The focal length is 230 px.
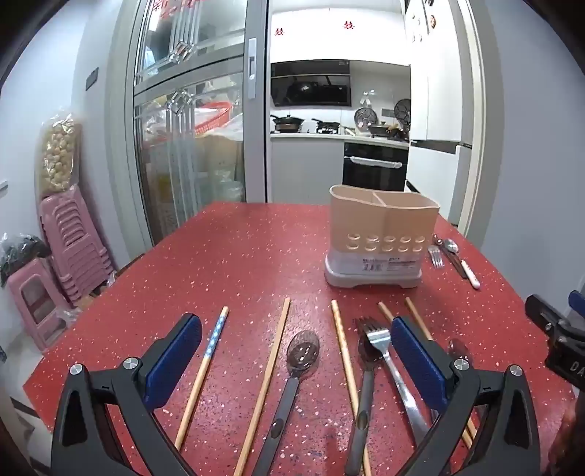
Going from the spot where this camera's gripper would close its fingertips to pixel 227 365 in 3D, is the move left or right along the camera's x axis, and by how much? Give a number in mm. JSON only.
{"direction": "left", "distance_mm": 69}

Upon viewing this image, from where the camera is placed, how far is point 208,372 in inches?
7.57

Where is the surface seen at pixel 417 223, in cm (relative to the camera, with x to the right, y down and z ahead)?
(16.2, -3.7, 26.6)

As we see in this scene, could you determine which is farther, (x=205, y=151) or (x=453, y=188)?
(x=205, y=151)

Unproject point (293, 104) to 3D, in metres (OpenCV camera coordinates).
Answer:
(-0.021, -1.677, 2.206)

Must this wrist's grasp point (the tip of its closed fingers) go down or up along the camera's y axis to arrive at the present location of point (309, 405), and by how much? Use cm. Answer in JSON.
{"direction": "down", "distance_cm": 10.2}

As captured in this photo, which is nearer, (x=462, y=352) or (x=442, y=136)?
(x=462, y=352)

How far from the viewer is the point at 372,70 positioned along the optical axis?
5.732 feet

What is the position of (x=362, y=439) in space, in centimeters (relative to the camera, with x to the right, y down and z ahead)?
(5.3, 14.8, 12.5)

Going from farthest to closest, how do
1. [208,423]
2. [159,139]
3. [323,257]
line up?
[159,139] > [323,257] > [208,423]

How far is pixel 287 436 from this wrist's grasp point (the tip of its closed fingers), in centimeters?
11.8

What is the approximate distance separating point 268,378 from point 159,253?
1.151 feet

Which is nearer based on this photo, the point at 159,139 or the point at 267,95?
the point at 267,95

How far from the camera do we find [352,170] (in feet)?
6.557

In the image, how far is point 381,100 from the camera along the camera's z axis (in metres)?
1.949

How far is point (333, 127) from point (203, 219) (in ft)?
6.699

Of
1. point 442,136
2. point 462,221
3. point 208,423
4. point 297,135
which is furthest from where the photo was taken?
point 297,135

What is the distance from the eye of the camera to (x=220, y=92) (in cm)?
64.0

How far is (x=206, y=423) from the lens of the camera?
0.469 ft

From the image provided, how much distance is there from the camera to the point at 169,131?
77.1 cm

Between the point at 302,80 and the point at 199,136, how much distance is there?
195.9 cm

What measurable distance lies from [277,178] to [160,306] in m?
2.162

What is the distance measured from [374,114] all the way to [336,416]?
2.637 m

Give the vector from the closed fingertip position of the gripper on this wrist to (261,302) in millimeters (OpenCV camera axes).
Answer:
(-44, 33, 162)

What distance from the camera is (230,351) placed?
220 mm

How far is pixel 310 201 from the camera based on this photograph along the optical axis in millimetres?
2288

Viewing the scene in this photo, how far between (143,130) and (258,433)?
120.0 centimetres
